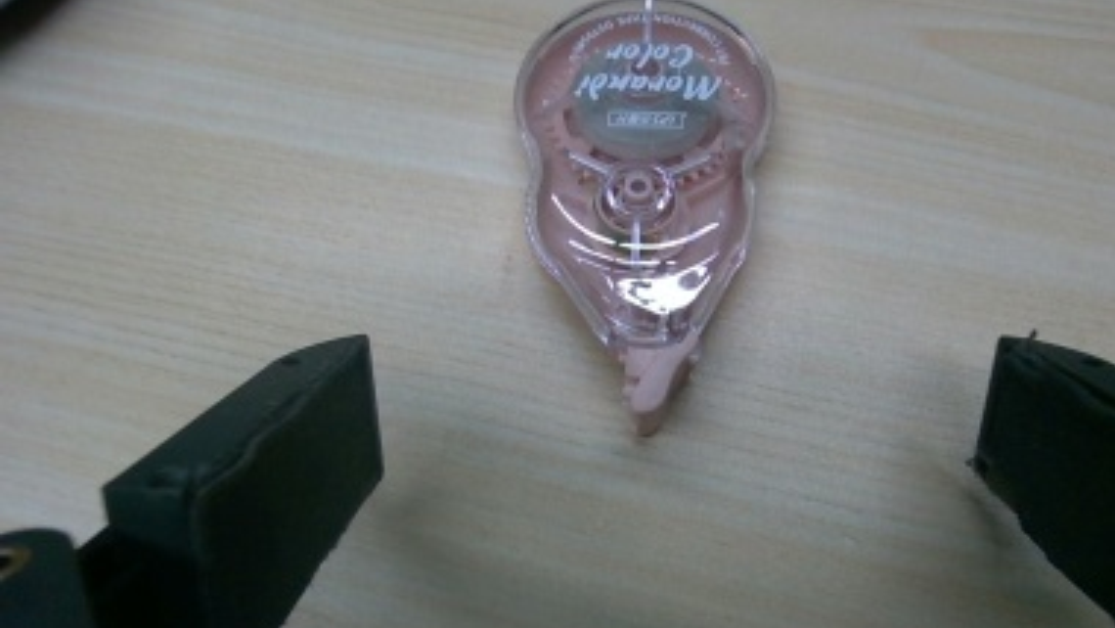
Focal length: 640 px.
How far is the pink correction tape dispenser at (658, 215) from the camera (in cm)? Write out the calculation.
Real size ≈ 3.9 cm
Edges: (530, 192), (746, 232)
Size in the image = √((746 - 530)² + (232 - 192)²) = 220 px
Distance = focal length × real size / size in the image = 640 × 3.9 / 220 = 11.3 cm
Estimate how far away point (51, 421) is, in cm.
11.0
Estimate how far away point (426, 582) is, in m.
0.096
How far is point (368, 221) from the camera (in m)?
0.128
